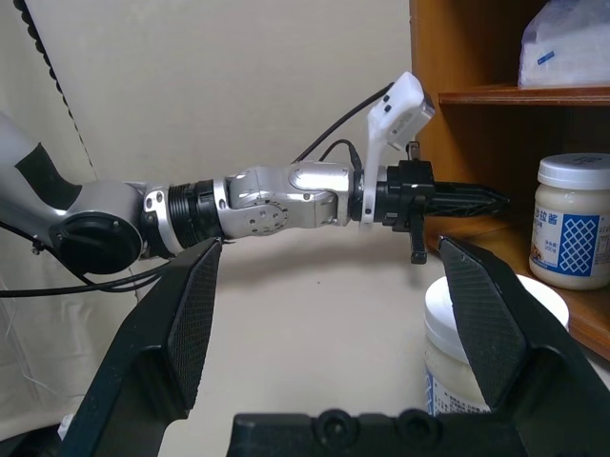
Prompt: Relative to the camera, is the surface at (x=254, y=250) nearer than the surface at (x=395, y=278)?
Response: no

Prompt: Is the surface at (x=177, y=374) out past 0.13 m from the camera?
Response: no

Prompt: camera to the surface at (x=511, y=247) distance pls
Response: 0.354 m

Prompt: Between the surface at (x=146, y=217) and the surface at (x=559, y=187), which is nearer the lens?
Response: the surface at (x=559, y=187)

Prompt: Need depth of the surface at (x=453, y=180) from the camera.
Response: 0.376 m

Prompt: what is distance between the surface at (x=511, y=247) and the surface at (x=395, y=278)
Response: 0.113 m

